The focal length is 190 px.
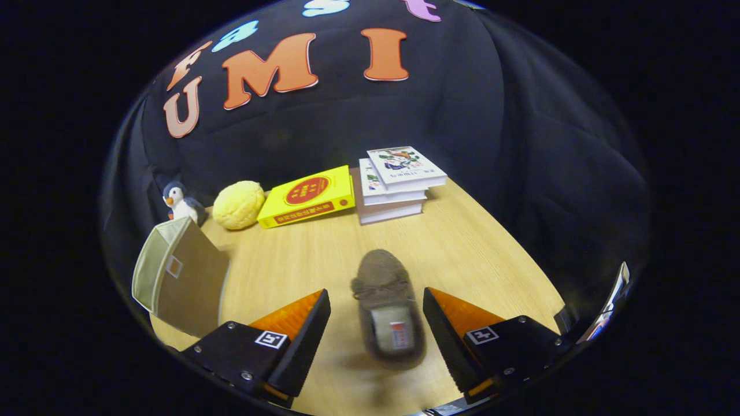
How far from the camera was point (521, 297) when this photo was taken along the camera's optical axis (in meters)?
0.237

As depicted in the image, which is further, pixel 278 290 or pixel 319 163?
pixel 319 163

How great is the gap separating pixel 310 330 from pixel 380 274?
0.163 meters

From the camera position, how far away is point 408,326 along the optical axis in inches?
7.52

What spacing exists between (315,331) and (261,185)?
754 millimetres

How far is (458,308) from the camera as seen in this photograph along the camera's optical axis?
0.101 metres

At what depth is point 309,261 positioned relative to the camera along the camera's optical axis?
1.202ft

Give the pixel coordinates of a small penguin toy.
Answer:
[180,202]

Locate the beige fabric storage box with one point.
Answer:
[173,277]

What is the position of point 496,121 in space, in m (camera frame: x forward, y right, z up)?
(0.632, 0.550, 0.491)

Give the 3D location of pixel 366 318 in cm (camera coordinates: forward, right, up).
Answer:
(20.7, -1.1, -14.9)

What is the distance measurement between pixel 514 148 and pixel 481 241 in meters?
0.620

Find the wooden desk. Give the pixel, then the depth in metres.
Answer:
(462,248), 0.366 metres

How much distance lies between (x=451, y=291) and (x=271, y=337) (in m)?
0.297

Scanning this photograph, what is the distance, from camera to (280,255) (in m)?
0.381

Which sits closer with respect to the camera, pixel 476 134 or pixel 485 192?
pixel 476 134

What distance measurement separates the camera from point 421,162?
508 millimetres

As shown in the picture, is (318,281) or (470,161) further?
(470,161)

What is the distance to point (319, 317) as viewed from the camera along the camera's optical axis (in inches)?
4.32

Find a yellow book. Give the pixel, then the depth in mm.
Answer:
(309, 196), 462 mm

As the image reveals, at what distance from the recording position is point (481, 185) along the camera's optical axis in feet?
2.802
